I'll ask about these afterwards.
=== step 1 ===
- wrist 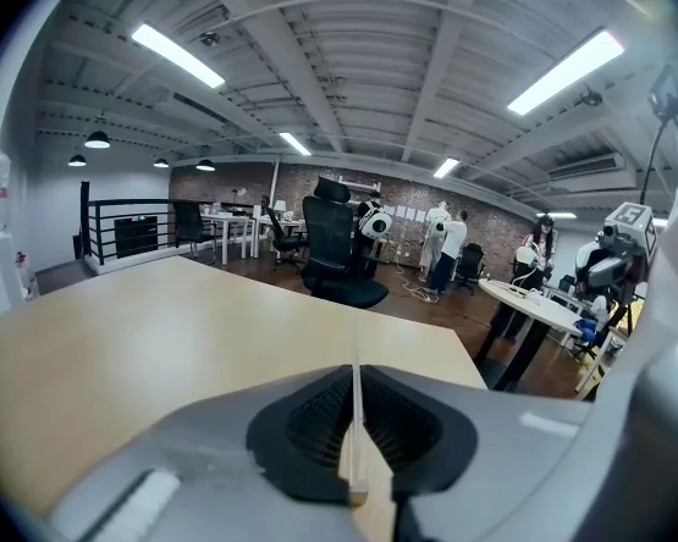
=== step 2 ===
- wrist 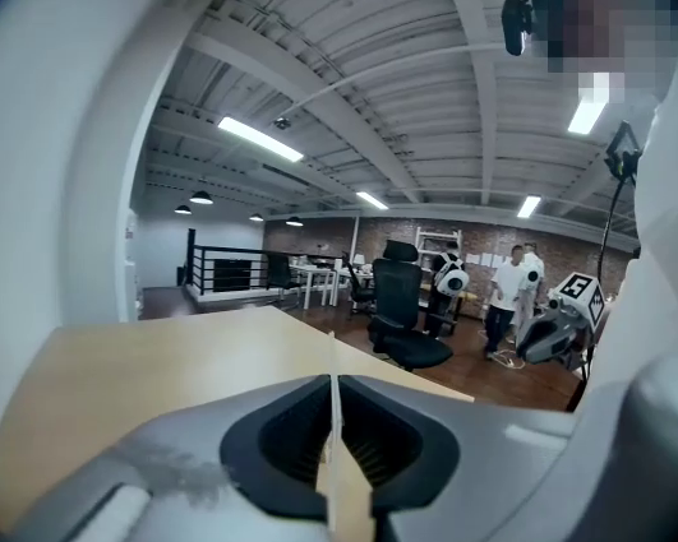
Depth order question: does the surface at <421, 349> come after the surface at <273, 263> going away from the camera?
No.
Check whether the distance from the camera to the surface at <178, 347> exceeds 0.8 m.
No.
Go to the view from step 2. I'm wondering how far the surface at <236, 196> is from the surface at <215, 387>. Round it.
Approx. 5.8 m.
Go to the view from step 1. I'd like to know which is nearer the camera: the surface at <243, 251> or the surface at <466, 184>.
The surface at <243, 251>.
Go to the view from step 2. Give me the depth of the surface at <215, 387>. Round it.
Approx. 0.4 m.
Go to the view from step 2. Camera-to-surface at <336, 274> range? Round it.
Approx. 3.7 m.
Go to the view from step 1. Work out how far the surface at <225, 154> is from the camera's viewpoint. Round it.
Approx. 4.3 m.
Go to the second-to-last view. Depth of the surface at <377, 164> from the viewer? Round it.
Approx. 4.0 m.
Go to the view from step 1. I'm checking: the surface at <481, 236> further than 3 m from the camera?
Yes.
